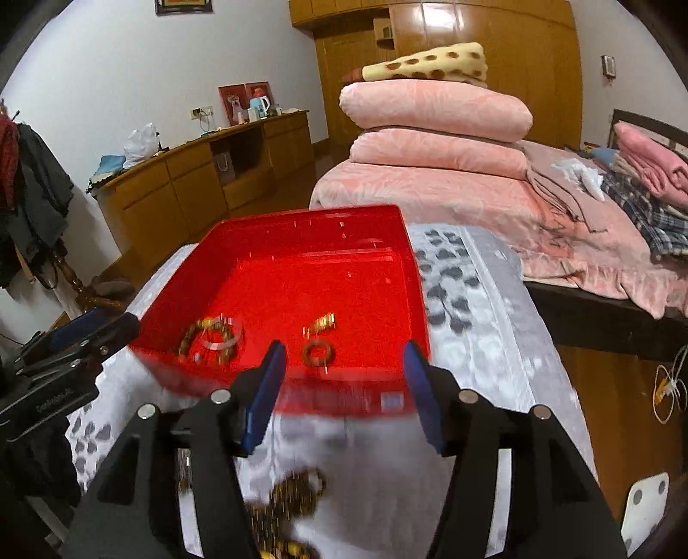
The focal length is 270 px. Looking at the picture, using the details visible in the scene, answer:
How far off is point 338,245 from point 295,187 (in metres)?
1.98

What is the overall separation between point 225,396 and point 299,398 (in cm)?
9.7

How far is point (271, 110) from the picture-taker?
198.4cm

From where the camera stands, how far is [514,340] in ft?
0.68

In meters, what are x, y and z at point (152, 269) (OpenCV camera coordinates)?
(-1.190, -0.078, 1.316)

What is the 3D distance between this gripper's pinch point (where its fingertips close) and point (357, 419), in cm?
8.2

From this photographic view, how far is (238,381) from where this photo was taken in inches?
3.38

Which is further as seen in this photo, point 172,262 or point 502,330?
point 172,262

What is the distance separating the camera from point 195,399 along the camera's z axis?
0.645 ft

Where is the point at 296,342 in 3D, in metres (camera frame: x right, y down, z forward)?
(-0.046, 0.057, 0.244)

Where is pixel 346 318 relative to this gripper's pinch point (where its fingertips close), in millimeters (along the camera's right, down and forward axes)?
(0, 0, 133)

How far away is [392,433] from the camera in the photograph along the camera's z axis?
16.6 cm

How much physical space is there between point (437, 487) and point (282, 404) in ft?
0.41

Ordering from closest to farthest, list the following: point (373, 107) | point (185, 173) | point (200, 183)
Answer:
1. point (373, 107)
2. point (185, 173)
3. point (200, 183)

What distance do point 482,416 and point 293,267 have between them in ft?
1.00

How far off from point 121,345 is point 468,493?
18.0 cm

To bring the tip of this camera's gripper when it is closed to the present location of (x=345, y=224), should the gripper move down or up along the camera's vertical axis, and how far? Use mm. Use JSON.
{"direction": "up", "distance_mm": 109}

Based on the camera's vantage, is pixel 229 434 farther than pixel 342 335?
No

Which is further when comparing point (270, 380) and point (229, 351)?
point (229, 351)

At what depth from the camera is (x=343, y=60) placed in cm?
272.6

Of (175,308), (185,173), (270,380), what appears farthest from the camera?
(185,173)

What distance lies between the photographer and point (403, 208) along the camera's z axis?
0.68 m

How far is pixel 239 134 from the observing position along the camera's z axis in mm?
1851

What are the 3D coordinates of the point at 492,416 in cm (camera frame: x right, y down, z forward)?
(4.4, 4.0, 6.3)

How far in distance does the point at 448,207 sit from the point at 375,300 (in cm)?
47.3

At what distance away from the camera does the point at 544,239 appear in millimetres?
555

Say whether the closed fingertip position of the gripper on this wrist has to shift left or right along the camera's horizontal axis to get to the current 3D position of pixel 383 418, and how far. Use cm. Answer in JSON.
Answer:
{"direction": "right", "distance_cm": 2.7}
